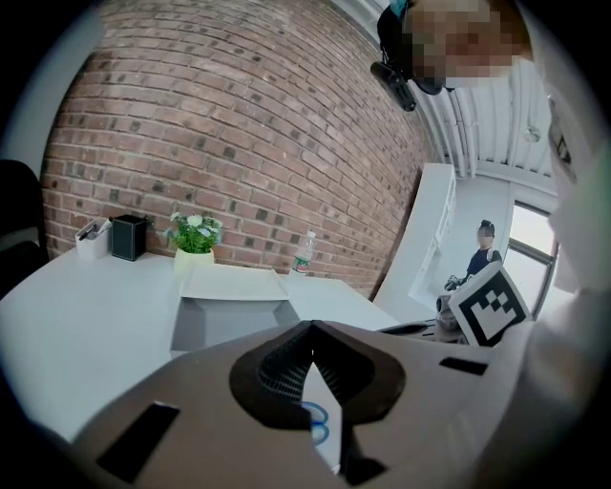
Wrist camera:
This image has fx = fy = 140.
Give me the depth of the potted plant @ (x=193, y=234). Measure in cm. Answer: 33.6 cm.
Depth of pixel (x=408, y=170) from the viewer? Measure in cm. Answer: 97.6 cm.
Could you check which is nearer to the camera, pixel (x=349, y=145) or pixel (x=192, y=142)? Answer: Pixel (x=192, y=142).
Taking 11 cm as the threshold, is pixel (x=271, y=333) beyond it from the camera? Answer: Nope.
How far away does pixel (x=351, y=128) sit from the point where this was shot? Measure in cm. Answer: 59.9 cm.
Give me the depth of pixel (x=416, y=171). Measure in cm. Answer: 106.2 cm.
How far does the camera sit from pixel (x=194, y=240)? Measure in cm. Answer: 34.5 cm.
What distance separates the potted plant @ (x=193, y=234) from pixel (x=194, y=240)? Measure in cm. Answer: 1.8 cm.
